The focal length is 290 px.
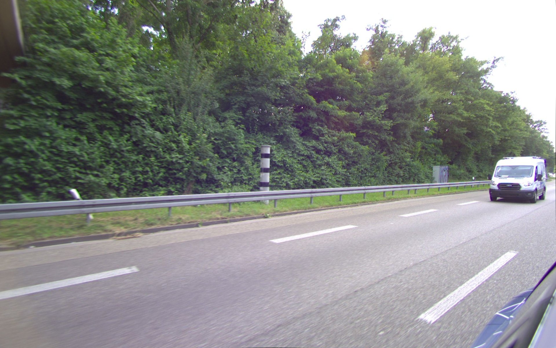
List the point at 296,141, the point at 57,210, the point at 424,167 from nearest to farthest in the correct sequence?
1. the point at 57,210
2. the point at 296,141
3. the point at 424,167

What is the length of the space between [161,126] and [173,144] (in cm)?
106

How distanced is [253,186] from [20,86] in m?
8.49

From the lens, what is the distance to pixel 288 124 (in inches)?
606

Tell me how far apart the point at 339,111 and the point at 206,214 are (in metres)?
11.4

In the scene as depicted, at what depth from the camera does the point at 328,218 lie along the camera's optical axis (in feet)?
31.0

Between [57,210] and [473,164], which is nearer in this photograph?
[57,210]

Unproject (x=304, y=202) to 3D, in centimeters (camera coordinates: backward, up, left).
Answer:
(-1198, -126, -126)

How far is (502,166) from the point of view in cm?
1701

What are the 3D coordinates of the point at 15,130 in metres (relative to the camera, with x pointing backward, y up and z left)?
(-8.26, 1.11, 7.44)

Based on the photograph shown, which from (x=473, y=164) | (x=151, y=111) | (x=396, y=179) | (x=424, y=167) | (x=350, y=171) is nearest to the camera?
(x=151, y=111)

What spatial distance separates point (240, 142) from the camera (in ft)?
45.6

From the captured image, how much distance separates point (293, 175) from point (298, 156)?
1.18m

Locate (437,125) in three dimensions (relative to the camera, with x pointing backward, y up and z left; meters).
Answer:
(-29.65, 4.52, -16.80)

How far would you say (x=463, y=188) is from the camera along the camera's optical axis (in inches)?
926

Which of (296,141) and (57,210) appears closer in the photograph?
(57,210)

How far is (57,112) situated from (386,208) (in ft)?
41.3

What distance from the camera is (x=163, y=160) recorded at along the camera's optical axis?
1067 cm

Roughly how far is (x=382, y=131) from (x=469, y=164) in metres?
22.7

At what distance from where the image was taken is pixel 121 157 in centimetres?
970

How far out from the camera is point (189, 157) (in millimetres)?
11635

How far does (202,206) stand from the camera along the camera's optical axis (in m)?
10.2

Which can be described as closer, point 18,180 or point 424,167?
point 18,180
